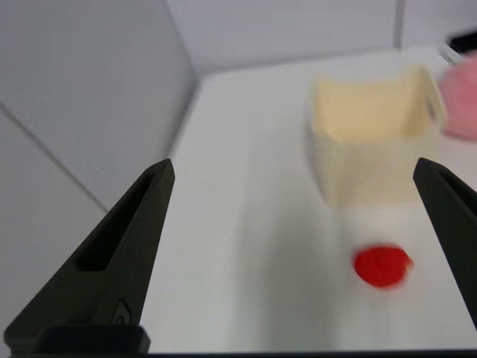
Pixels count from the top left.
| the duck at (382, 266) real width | 4.8 centimetres |
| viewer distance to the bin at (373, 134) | 38.5 centimetres |
